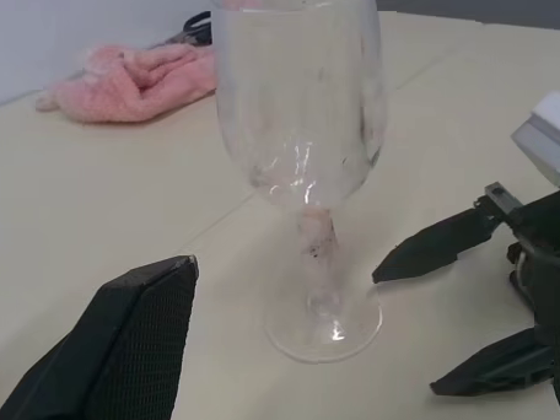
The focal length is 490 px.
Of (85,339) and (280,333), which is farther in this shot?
(280,333)

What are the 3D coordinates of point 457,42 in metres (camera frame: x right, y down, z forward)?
(0.230, -0.217, 0.619)

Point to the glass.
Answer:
(300, 92)

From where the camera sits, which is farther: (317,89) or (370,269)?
(370,269)

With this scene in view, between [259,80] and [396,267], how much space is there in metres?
0.14

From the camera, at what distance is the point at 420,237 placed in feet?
0.88

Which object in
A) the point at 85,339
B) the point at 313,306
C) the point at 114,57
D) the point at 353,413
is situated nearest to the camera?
the point at 85,339

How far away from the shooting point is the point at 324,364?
25.0cm

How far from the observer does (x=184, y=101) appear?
21.67 inches

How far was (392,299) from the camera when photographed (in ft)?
0.92

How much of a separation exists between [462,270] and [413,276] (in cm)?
3.9

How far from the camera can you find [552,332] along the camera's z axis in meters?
0.09

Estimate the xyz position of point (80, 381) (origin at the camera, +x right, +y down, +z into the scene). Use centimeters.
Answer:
(-2.4, 2.1, 6.0)

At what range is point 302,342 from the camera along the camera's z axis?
0.26 meters

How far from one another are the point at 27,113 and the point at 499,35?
60.2 cm

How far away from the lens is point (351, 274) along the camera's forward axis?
0.30 metres

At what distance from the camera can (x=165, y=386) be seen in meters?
0.08

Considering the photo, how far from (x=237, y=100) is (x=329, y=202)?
56 millimetres
